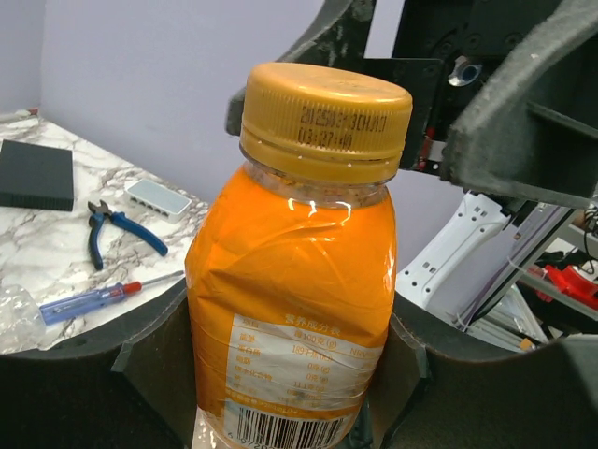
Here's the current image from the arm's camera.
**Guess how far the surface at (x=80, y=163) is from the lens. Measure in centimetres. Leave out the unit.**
69.1

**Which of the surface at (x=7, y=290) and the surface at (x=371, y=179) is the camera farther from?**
surface at (x=7, y=290)

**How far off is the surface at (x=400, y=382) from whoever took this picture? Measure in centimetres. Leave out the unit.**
8.0

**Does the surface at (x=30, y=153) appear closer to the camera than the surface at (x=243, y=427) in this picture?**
No

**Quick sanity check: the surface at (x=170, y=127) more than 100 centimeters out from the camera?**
No

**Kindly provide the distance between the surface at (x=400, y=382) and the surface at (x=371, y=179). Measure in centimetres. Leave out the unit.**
4.5

